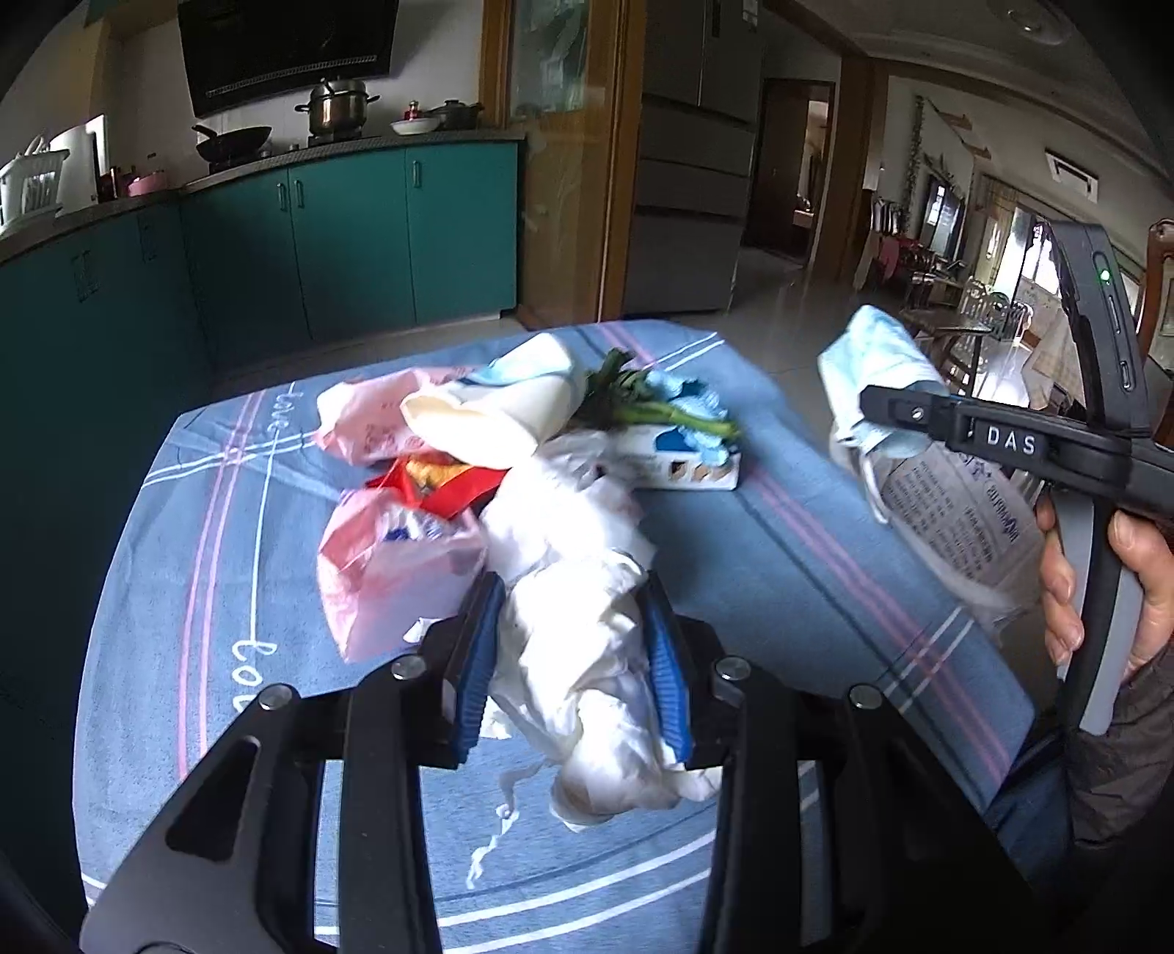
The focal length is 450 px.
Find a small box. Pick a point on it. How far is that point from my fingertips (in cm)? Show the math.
Where the fingertips would meet: pixel (567, 590), depth ≈ 13.1 cm
Small box: pixel (654, 455), depth ≈ 26.0 cm
Forward = object depth - fingertip depth = 26.0 - 13.1 = 12.9 cm
Right of the fingertips ≈ 5.0 cm
Down from the fingertips ≈ -4.5 cm
Total distance = √(forward² + right² + down²) = √(12.9² + 5.0² + (-4.5)²) = 14.5 cm
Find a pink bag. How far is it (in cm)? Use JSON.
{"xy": [393, 564], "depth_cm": 14.5}
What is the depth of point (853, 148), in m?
2.63
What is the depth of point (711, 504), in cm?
26.3
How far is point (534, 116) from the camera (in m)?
1.27
